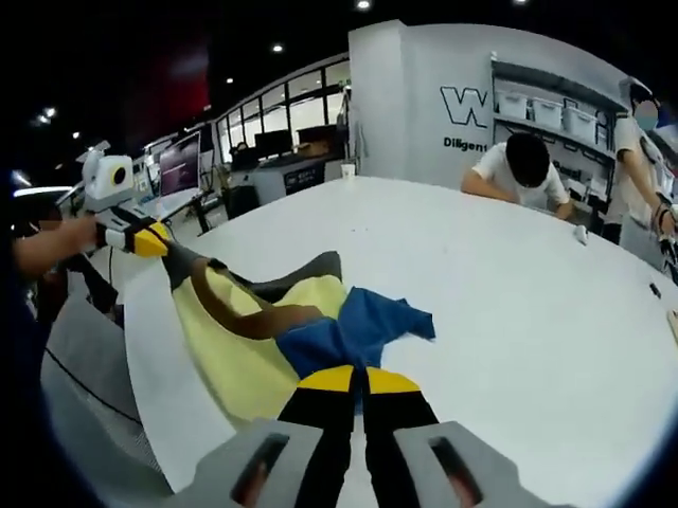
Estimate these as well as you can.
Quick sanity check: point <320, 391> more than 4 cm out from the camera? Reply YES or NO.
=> YES
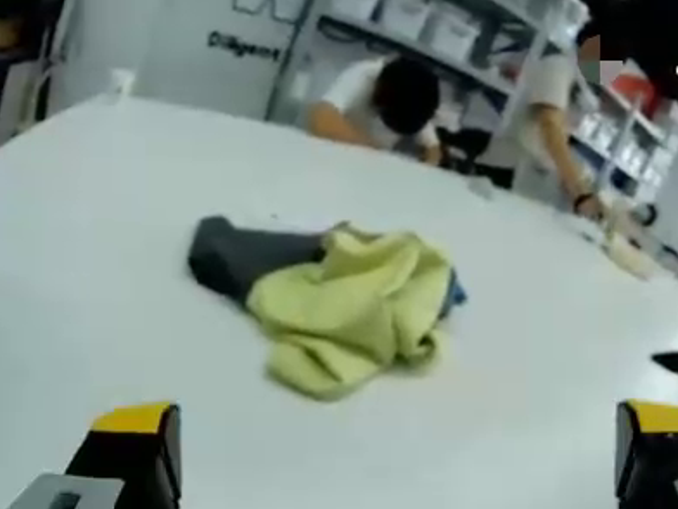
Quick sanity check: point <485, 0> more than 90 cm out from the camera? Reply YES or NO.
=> YES
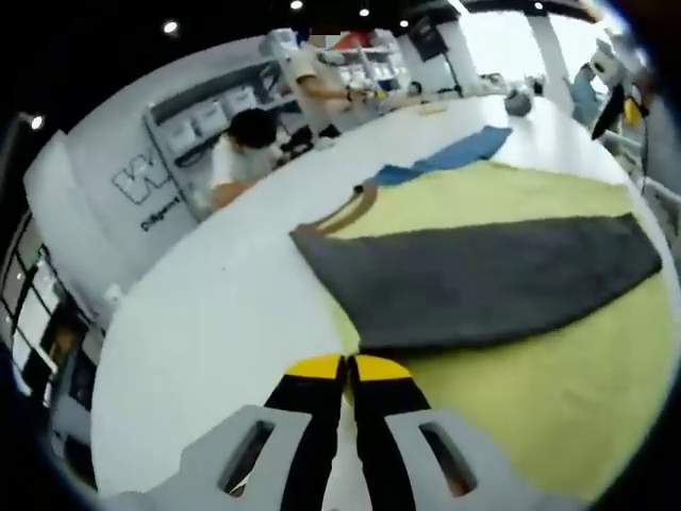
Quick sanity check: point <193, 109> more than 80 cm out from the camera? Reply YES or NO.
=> YES
